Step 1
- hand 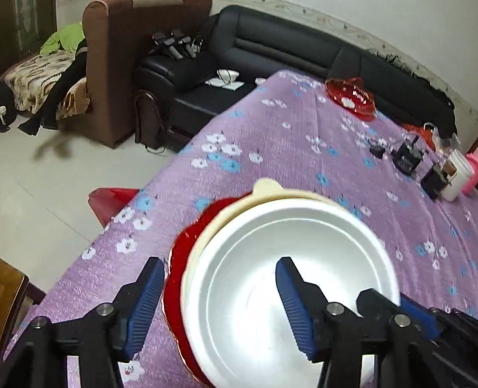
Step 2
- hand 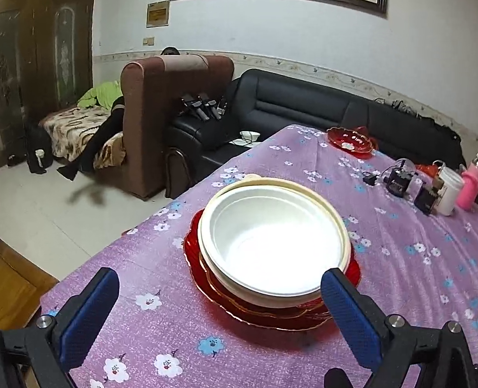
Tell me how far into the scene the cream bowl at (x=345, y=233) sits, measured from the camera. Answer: 222 mm
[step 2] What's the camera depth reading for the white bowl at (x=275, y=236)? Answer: 257 mm
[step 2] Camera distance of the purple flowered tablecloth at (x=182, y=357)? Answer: 172 mm
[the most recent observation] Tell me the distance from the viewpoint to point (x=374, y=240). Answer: 358 mm
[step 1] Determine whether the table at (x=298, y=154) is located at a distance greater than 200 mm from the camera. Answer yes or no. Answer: yes
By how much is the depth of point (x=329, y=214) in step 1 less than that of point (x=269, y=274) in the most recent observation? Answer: 68 mm
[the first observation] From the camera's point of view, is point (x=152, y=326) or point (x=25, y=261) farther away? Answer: point (x=25, y=261)
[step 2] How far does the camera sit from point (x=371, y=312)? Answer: 71 mm
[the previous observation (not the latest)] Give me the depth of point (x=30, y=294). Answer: 354 mm
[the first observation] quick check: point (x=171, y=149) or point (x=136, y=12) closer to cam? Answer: point (x=136, y=12)
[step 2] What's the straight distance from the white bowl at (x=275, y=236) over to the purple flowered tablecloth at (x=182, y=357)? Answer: 157 mm
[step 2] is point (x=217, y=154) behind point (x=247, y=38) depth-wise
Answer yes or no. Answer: no
